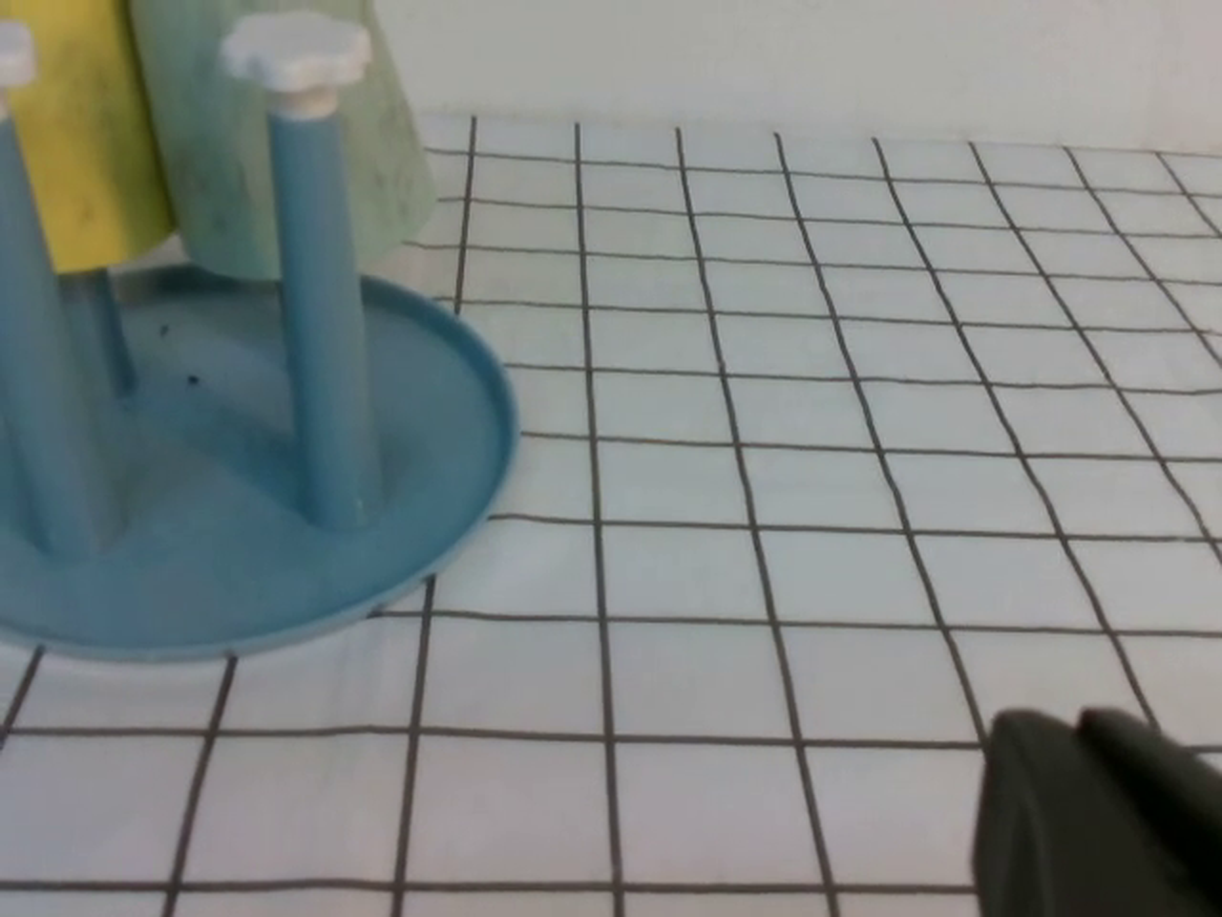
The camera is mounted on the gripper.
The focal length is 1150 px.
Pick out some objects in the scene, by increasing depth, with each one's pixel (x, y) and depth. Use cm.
green cup: [210, 127], 30.5 cm
yellow cup: [84, 130], 30.9 cm
blue cup drying rack: [193, 463], 35.4 cm

